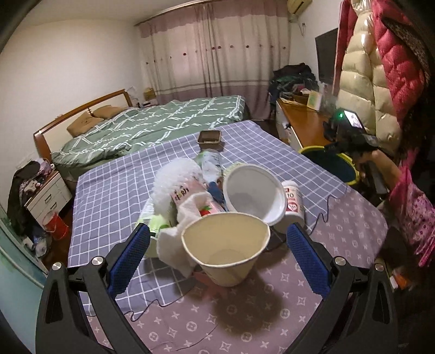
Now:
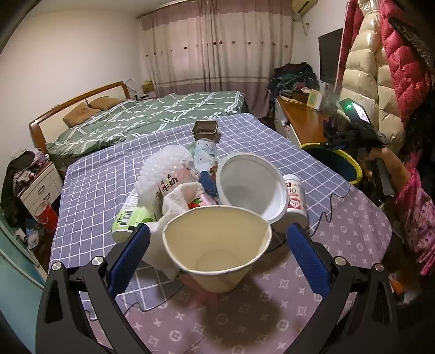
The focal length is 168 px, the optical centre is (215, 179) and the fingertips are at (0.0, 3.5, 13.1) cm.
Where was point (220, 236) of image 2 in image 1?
[228, 237]
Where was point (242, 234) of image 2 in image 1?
[246, 233]
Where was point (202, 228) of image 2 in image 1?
[213, 231]
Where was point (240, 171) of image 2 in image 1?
[244, 180]
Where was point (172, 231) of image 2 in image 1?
[189, 235]
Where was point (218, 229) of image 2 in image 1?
[226, 231]
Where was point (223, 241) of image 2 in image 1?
[230, 241]
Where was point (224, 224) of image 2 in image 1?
[230, 226]
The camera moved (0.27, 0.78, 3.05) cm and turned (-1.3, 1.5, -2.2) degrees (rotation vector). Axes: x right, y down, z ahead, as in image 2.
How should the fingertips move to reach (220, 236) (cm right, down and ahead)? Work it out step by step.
Match in image 1: (228, 237)
Lens distortion: small
With the camera's turn undone = (228, 237) rotated by (1.3, -1.5, 2.2) degrees = (221, 233)
Shift in y = 233 − 236 = -3 px, too small to triangulate
Estimated depth ≈ 16.2 cm
Right of the camera ≈ 0.5 cm
Down from the camera ≈ 5.7 cm
From the fingertips = (right, down, depth) − fingertips = (0.5, 5.7, 16.2) − (0.0, 3.5, 13.1) = (0.5, 2.2, 3.1) cm
If I closed now, would that point be between the fingertips? no
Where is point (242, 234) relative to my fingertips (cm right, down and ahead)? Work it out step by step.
Match in image 1: (246, 233)
Lens distortion: small
With the camera's turn undone = (246, 233) rotated by (1.3, -1.5, 2.2) degrees = (239, 230)
Shift in y = 230 − 234 = -4 px, too small to triangulate
Estimated depth ≈ 14.8 cm
Right of the camera ≈ 2.5 cm
Down from the camera ≈ 5.0 cm
From the fingertips = (right, down, depth) − fingertips = (2.5, 5.0, 14.8) − (0.0, 3.5, 13.1) = (2.5, 1.5, 1.7) cm
If I closed now, would that point be between the fingertips? no
